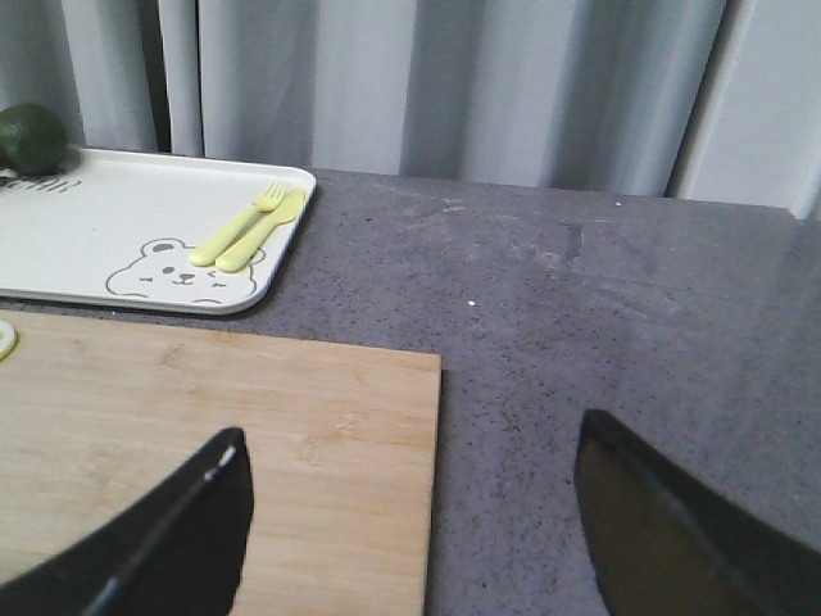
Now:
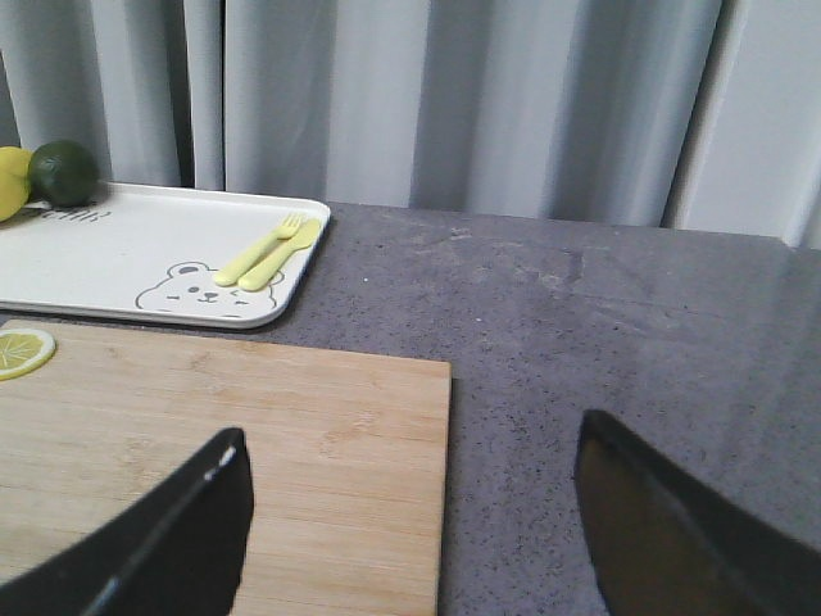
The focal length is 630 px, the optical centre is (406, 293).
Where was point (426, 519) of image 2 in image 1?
[412, 535]
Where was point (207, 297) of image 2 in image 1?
[182, 278]
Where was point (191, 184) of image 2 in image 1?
[168, 148]
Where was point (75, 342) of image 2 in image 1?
[37, 332]
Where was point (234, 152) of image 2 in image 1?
[213, 115]
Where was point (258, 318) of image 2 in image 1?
[236, 304]
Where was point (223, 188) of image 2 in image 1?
[202, 153]
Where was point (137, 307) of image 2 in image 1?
[107, 291]
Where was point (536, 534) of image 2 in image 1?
[529, 546]
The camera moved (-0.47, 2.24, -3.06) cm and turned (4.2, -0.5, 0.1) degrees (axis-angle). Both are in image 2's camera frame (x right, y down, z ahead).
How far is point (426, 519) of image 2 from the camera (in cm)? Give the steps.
In image 1: (412, 535)
Lens distortion: small
Without the rotation = (412, 535) rotated by (-4.2, 0.5, -0.1) degrees = (418, 590)
Parallax in y = 590 − 519 = 71 px
Pixels from centre = 590 − 293 = 297 px
Depth = (focal length × move down − pixels from centre × move ahead) ÷ parallax = (630 × 2.24 − 297 × (-3.06)) ÷ 71 = (1411.2 − (-908.82)) ÷ 71 = 2320.02 ÷ 71 = 32.7 cm
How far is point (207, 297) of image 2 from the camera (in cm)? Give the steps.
In image 1: (182, 278)
Lens distortion: small
Without the rotation = (182, 278) rotated by (-4.2, 0.5, -0.1) degrees = (188, 325)
Parallax in y = 325 − 297 = 28 px
Pixels from centre = 325 − 293 = 32 px
Depth = (focal length × move down − pixels from centre × move ahead) ÷ parallax = (630 × 2.24 − 32 × (-3.06)) ÷ 28 = (1411.2 − (-97.92)) ÷ 28 = 1509.12 ÷ 28 = 53.9 cm
